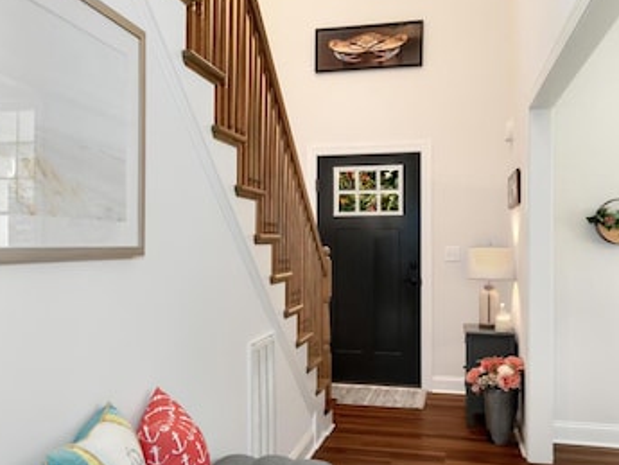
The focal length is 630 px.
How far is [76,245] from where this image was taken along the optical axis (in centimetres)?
145

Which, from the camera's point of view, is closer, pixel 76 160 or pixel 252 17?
pixel 76 160

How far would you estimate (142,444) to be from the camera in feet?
5.22

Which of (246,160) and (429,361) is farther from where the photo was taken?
(429,361)

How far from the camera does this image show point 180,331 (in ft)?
6.67

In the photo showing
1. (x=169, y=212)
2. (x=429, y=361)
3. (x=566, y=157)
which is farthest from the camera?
(x=429, y=361)

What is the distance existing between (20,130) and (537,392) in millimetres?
3193

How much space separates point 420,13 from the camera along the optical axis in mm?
5292

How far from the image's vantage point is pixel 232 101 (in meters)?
2.48

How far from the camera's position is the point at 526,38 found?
3.96m

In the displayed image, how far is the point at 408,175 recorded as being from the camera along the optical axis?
534cm

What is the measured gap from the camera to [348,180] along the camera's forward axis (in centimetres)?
546

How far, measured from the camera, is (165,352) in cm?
193

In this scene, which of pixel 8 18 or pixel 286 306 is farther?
pixel 286 306

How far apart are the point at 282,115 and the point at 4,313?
6.74ft

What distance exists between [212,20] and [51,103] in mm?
1122

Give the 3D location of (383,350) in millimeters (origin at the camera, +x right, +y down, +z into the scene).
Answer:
(624, 1014, 5365)

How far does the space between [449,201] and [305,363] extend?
2.26m

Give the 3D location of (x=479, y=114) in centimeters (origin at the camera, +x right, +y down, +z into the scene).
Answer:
(138, -96, 515)

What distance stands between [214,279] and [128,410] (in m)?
0.70

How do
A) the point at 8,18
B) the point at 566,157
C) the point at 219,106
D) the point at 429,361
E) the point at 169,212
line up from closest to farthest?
1. the point at 8,18
2. the point at 169,212
3. the point at 219,106
4. the point at 566,157
5. the point at 429,361

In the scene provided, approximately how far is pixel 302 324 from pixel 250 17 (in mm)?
1684

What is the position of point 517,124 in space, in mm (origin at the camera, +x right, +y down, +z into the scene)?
(1416, -732, 4339)
